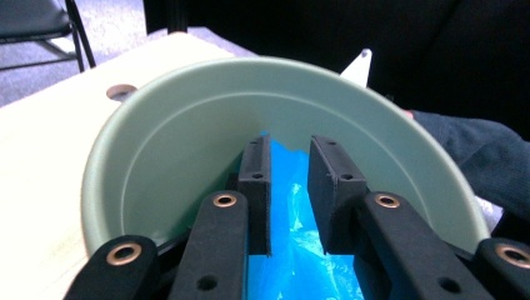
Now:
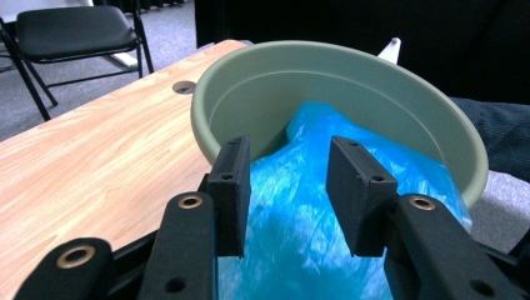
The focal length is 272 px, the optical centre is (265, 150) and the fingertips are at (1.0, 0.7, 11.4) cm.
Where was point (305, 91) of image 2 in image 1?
[264, 116]
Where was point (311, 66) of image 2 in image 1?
[271, 87]
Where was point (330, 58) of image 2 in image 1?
[294, 78]
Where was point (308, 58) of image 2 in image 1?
[267, 77]
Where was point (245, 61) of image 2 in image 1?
[192, 81]
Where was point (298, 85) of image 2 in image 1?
[255, 109]
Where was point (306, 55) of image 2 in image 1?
[265, 74]
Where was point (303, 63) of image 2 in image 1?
[261, 83]
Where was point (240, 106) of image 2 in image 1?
[180, 143]
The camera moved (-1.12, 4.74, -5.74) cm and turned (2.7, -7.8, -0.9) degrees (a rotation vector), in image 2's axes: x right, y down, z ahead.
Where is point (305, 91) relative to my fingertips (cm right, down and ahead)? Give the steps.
In image 1: (264, 116)
Lens distortion: small
Corrected for the turn = (264, 116) rotated by (-2.7, 7.8, 0.9) degrees = (302, 129)
Parallax in y = 129 - 91 = 38 px
Pixels from centre = 129 - 150 = -21 px
Depth = (focal length * move down - pixels from centre * move ahead) / parallax = (272 * 4.74 - (-21) * (-5.74)) / 38 = (1289.28 - 120.54) / 38 = 1168.74 / 38 = 30.8 cm
Right of the camera = (x - centre x) * depth / focal length = (305 - 265) * 30.8 / 272 = 4.5 cm
Down from the camera = (y - centre y) * depth / focal length = (91 - 150) * 30.8 / 272 = -6.7 cm
Offset = (right, down, depth) - fingertips = (4.5, -6.7, 30.8) - (1.0, 0.7, 11.4) = (3.5, -7.4, 19.4) cm
If I closed now, would that point be between the fingertips? no
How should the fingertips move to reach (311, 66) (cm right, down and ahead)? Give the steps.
In image 1: (271, 87)
Lens distortion: small
Corrected for the turn = (271, 87) rotated by (-2.7, 7.8, 0.9) degrees = (309, 100)
Parallax in y = 100 - 66 = 34 px
Pixels from centre = 100 - 150 = -50 px
Depth = (focal length * move down - pixels from centre * move ahead) / parallax = (272 * 4.74 - (-50) * (-5.74)) / 34 = (1289.28 - 287) / 34 = 1002.28 / 34 = 29.5 cm
Right of the camera = (x - centre x) * depth / focal length = (311 - 265) * 29.5 / 272 = 5.0 cm
Down from the camera = (y - centre y) * depth / focal length = (66 - 150) * 29.5 / 272 = -9.1 cm
Offset = (right, down, depth) - fingertips = (5.0, -9.1, 29.5) - (1.0, 0.7, 11.4) = (4.0, -9.8, 18.1) cm
If I closed now, would that point be between the fingertips? no
